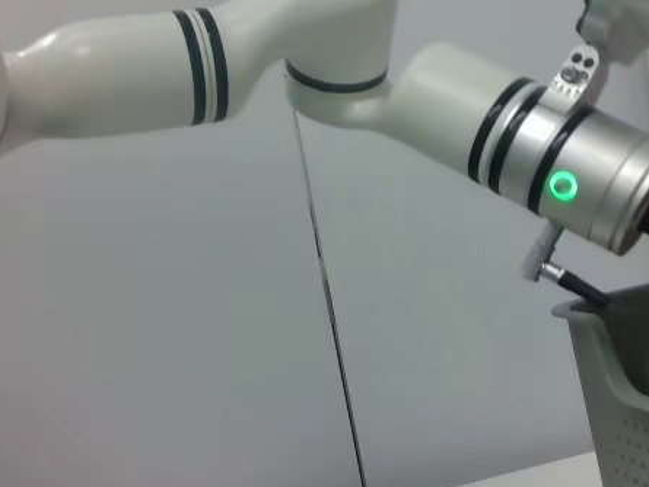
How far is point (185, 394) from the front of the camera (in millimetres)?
837

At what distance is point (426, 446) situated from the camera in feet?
2.88

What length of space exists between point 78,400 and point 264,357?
17.5cm

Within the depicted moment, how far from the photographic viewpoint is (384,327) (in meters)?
0.87

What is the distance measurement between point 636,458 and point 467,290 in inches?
17.42

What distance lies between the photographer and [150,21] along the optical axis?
1.527 ft

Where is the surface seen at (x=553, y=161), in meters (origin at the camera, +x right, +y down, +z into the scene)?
(0.120, -0.043, 0.462)

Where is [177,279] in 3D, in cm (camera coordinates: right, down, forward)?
(-13.9, 3.4, 83.5)

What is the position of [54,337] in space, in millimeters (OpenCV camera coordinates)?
(-247, 86, 815)

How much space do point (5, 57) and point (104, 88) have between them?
0.05 meters

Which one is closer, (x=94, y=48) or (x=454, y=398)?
(x=94, y=48)

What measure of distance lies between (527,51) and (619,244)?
456 millimetres

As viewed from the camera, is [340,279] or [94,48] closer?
[94,48]

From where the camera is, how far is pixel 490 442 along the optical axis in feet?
2.92

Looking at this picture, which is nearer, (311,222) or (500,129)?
(500,129)

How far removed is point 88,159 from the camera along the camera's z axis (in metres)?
0.82

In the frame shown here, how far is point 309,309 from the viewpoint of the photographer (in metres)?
0.86

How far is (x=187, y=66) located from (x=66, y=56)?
6.0cm

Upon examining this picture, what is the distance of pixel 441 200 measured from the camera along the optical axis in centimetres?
87.3

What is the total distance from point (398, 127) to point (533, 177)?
0.280 ft

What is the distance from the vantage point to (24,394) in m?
0.81
